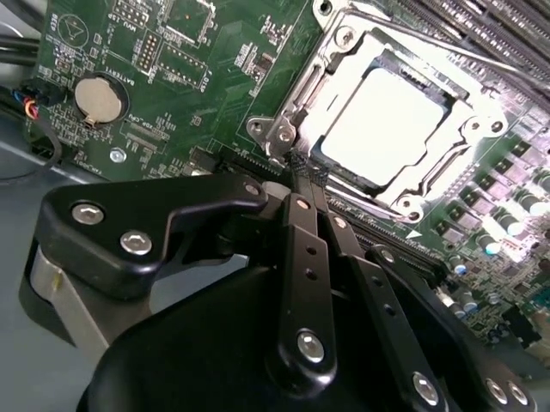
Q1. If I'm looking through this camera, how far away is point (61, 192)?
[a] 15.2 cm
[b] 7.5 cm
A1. b

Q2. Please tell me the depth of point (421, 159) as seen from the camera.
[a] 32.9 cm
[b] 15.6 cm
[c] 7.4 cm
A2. b

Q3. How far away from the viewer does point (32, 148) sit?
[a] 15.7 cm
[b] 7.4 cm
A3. a

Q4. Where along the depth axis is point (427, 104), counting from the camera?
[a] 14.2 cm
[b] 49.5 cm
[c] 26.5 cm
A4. a

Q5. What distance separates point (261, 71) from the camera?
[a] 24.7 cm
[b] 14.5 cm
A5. b

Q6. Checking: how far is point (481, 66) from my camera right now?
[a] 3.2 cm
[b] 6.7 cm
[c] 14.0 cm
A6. c

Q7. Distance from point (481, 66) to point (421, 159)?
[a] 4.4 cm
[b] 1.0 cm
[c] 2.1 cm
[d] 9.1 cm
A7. a

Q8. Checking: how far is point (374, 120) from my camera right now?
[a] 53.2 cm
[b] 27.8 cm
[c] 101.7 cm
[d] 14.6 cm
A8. d

